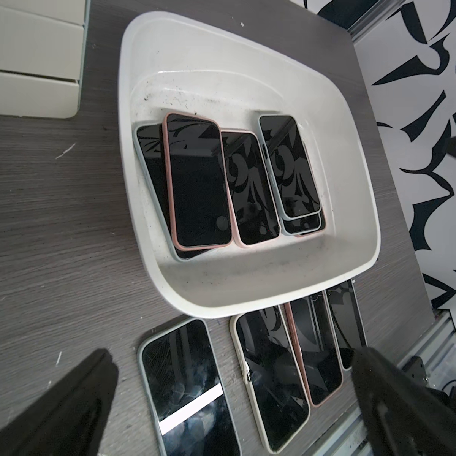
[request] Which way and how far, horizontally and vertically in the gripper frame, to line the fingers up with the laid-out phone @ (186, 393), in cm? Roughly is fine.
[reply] 4 centimeters left, 17 centimeters down
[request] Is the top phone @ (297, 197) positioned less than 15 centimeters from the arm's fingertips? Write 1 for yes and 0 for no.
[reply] 0
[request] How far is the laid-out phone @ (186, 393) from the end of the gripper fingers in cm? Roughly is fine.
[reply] 20 centimeters
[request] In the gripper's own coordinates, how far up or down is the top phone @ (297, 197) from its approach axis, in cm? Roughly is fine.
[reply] 5 centimeters down
